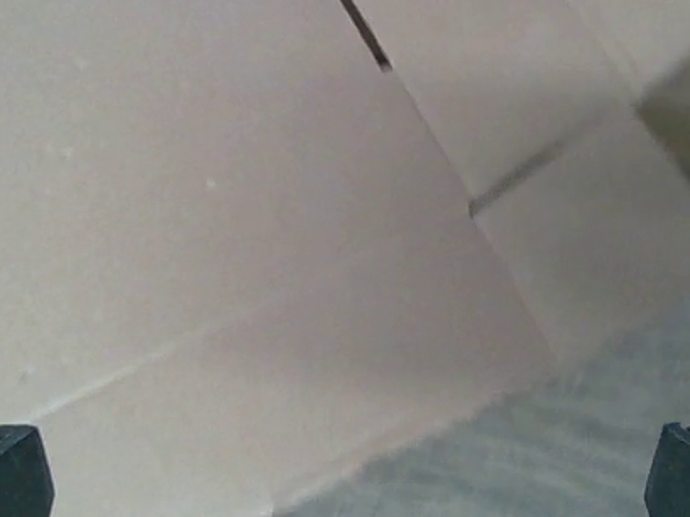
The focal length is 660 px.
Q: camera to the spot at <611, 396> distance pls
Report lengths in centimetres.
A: 33.4 cm
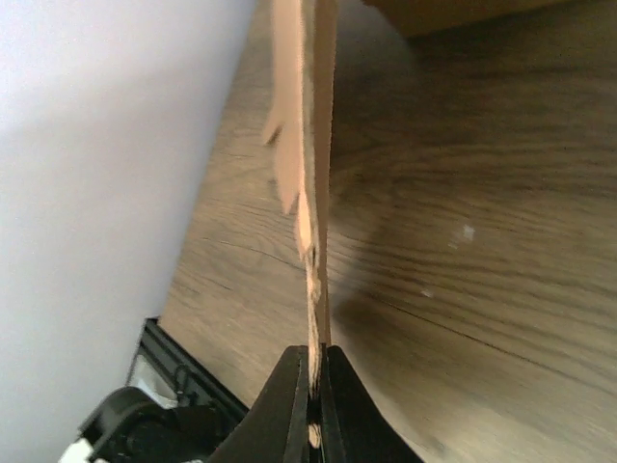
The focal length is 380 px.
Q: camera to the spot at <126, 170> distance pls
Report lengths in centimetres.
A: 65.8 cm
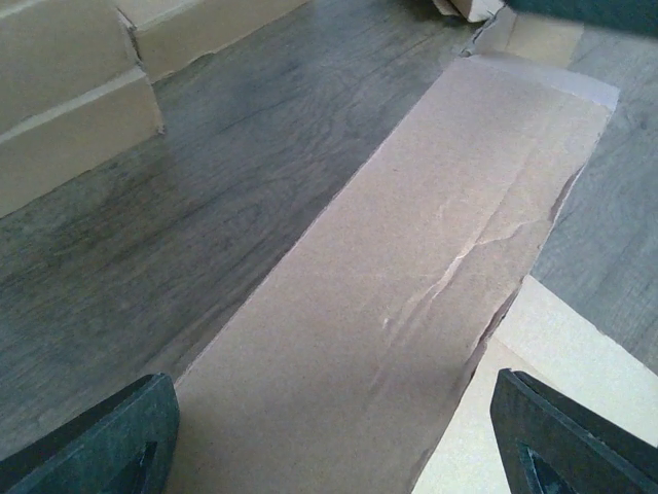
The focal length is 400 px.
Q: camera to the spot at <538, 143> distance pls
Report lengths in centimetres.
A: 13.9 cm
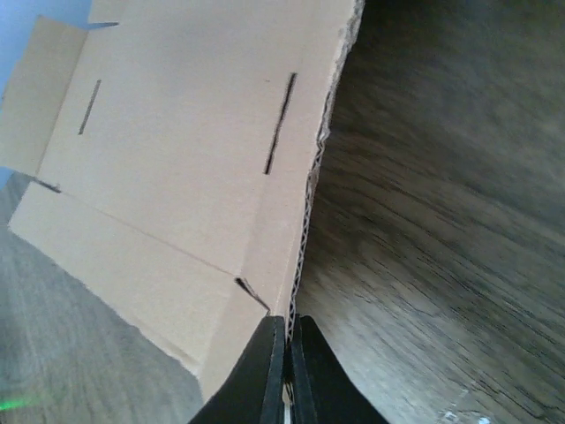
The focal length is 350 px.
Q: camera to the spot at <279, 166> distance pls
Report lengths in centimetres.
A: 20.7 cm
